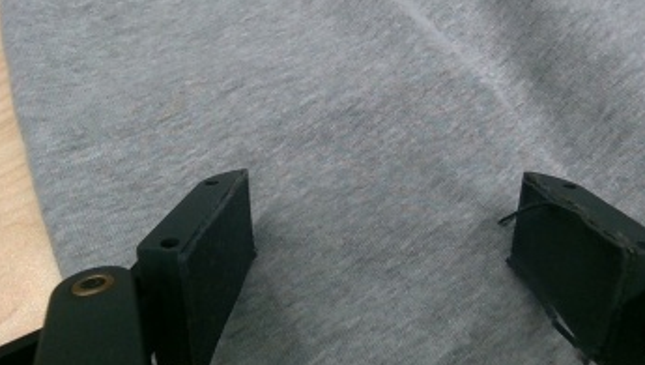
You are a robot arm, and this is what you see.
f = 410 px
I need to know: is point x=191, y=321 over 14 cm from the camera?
Nope
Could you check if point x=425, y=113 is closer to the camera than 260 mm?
Yep
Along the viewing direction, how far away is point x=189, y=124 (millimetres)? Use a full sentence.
The distance between the lens and point x=189, y=124 is 124 mm.
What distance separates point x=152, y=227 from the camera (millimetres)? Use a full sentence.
The distance from the camera to point x=152, y=227 is 99 mm.
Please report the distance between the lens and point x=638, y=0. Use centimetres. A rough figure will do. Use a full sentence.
In this image, the depth of point x=638, y=0 is roughly 13 cm.
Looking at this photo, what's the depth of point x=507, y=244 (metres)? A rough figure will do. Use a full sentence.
Point x=507, y=244 sits 0.10 m from the camera.
